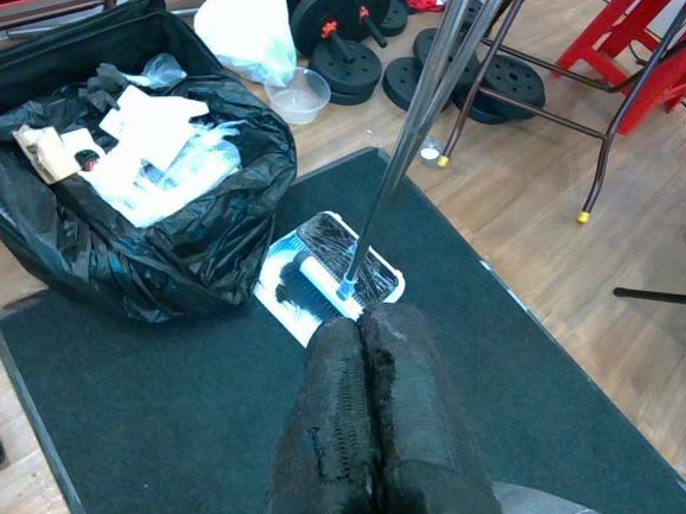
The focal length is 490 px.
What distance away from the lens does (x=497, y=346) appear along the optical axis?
104.5 centimetres

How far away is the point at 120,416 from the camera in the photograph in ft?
2.604

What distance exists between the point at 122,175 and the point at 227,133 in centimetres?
20.8

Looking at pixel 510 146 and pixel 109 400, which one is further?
pixel 510 146

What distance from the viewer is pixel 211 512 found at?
2.488ft

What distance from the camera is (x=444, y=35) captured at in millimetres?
467

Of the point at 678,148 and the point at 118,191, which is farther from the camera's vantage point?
the point at 678,148

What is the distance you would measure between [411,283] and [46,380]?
0.720 meters

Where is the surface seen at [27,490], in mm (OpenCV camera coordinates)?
(-474, 352, 721)

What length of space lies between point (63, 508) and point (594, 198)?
136.2 centimetres

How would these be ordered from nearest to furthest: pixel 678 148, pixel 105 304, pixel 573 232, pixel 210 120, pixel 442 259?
1. pixel 105 304
2. pixel 210 120
3. pixel 442 259
4. pixel 573 232
5. pixel 678 148

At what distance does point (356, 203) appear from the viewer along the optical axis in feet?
3.727

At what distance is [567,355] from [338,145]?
0.734 m

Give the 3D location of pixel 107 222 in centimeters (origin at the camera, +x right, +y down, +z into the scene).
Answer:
(-37.6, -5.5, 76.3)

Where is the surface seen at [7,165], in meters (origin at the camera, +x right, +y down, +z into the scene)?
(-0.508, -0.139, 0.718)

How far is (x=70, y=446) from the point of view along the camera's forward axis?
29.72 inches

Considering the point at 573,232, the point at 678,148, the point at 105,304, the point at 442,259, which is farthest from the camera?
the point at 678,148

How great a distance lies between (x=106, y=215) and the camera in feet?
2.530

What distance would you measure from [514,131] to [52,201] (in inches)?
48.14

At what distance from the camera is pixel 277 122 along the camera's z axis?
0.918 metres

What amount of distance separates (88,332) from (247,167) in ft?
1.345

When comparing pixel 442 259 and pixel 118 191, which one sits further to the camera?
pixel 442 259

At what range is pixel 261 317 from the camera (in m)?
0.938
